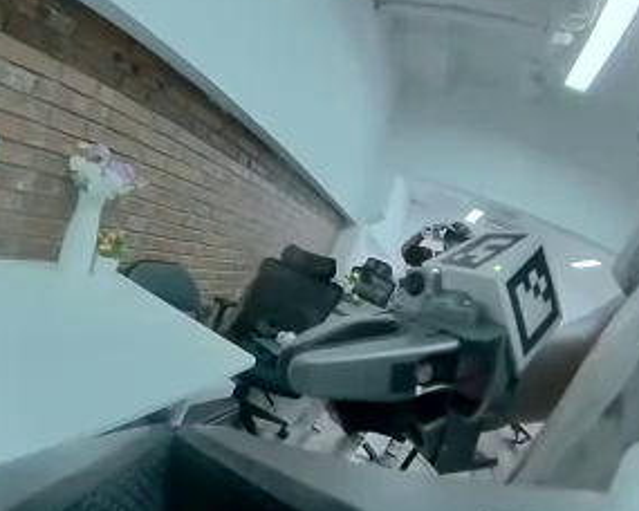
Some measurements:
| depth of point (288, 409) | 2.186 metres |
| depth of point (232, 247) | 1.741 metres |
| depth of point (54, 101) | 0.620 metres |
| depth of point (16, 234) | 0.623 metres |
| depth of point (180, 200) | 1.228 metres |
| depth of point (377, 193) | 3.900 metres |
